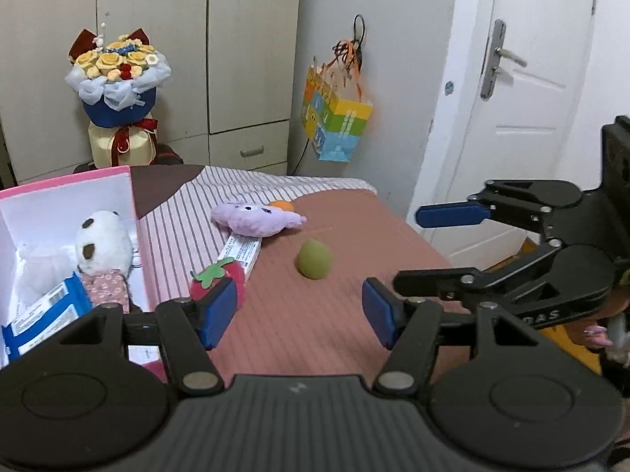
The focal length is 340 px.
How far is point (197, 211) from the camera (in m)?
0.497
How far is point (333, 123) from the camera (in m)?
0.895
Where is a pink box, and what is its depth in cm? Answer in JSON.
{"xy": [45, 214], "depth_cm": 35.5}
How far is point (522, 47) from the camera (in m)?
0.730
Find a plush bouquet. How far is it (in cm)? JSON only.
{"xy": [114, 78], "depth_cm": 64.2}
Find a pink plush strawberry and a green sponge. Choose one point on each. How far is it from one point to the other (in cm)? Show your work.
Pink plush strawberry: at (229, 266), depth ≈ 35.6 cm
Green sponge: at (313, 262), depth ≈ 40.3 cm
Offset across the image ≈ 9.4 cm
Depth offset = 40.3 - 35.6 = 4.7 cm
Straight-line distance = √(offset across the image² + depth offset²) = √(9.4² + 4.7²) = 10.5 cm
